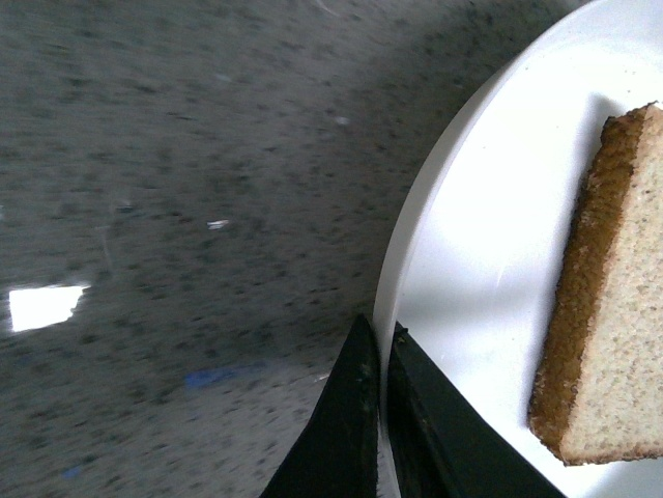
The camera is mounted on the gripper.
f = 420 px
3D distance between point (549, 105) and point (450, 230) (centimetres): 4.5
closest between point (450, 230) and point (203, 91): point (203, 91)
shallower of point (549, 105) and point (141, 242): point (141, 242)
camera range to point (318, 75) (centimetres): 10.0
depth at point (130, 33) (centimetres): 8.0
range to point (270, 375) (centimetres): 10.8
